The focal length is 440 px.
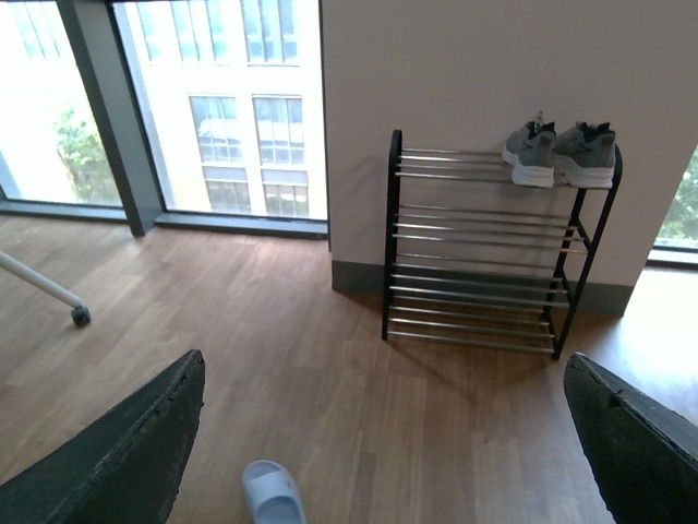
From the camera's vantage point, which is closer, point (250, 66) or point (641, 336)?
point (641, 336)

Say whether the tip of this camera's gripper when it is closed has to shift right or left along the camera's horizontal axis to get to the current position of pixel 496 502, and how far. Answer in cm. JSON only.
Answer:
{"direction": "right", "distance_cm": 27.1}

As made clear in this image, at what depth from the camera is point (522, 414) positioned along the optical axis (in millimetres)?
977

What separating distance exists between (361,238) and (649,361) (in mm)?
832

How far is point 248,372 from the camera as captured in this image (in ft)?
3.604

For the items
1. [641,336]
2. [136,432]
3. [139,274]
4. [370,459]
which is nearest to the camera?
[136,432]

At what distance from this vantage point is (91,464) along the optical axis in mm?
64

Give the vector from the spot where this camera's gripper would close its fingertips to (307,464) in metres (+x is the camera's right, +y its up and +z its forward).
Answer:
(-0.095, -0.383, 0.789)

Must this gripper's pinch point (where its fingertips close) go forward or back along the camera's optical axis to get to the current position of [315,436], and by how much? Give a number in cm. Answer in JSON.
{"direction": "forward", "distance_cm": 84.1}

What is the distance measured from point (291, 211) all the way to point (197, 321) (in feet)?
2.367

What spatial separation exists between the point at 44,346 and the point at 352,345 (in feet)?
2.872

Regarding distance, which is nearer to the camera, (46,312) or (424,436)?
(424,436)

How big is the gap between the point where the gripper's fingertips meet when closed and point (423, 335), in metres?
1.096

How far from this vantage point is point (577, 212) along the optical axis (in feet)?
3.722

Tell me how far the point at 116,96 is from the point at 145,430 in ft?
6.058

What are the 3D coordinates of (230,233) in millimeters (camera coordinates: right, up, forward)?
(-487, 140, 1780)

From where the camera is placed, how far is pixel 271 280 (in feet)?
4.772

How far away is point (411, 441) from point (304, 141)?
1198mm

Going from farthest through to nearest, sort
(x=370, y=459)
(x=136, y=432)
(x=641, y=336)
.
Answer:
(x=641, y=336)
(x=370, y=459)
(x=136, y=432)

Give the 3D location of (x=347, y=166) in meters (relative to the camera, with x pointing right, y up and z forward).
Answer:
(-0.006, 0.280, 1.209)

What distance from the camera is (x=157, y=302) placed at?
137.0 cm

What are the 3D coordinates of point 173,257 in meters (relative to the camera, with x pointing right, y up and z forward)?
(-0.650, 0.038, 1.606)

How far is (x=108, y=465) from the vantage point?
6.6cm

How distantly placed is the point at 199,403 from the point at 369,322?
1171 mm

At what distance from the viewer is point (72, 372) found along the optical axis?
1.132 metres

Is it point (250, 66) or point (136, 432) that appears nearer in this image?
point (136, 432)

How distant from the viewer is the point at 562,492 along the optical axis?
82.5 centimetres
